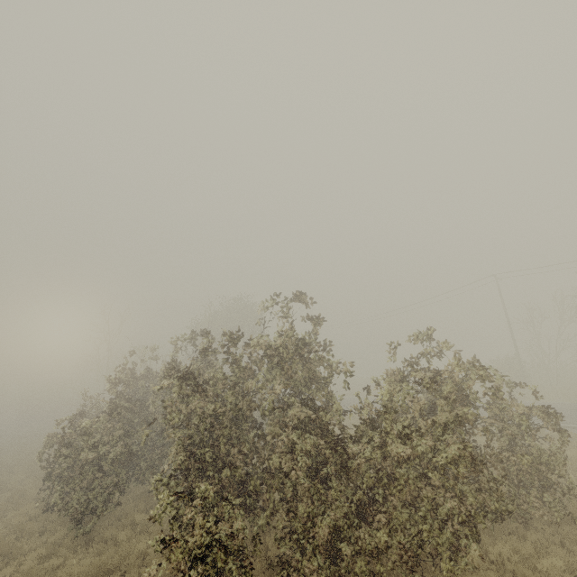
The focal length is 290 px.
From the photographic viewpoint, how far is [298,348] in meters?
8.75

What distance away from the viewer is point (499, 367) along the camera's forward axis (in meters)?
29.8

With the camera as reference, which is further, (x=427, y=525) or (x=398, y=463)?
(x=398, y=463)

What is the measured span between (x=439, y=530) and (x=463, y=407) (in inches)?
112

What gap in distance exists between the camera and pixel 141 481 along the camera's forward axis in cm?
1260

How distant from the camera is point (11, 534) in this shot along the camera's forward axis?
11.2 meters

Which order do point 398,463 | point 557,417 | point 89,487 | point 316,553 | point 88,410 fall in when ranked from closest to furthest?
point 316,553 < point 398,463 < point 557,417 < point 89,487 < point 88,410

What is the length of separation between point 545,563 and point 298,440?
19.9 ft

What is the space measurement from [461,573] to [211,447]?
6.65 metres

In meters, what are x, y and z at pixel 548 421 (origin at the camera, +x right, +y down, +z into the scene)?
(7.38, 3.77, 8.19)

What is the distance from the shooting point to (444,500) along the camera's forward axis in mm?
6570

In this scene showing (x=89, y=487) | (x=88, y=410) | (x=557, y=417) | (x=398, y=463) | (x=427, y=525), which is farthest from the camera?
(x=88, y=410)

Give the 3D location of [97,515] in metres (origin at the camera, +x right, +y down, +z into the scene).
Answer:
(-6.78, 8.06, 10.26)

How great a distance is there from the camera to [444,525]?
20.0ft

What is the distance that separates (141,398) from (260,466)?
31.2ft

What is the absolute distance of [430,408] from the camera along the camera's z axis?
811 centimetres

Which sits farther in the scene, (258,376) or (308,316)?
(308,316)

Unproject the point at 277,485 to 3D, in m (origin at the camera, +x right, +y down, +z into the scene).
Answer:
(-0.30, 5.25, 7.68)

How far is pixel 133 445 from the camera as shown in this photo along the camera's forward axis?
12.5 meters

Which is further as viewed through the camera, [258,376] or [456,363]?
[258,376]
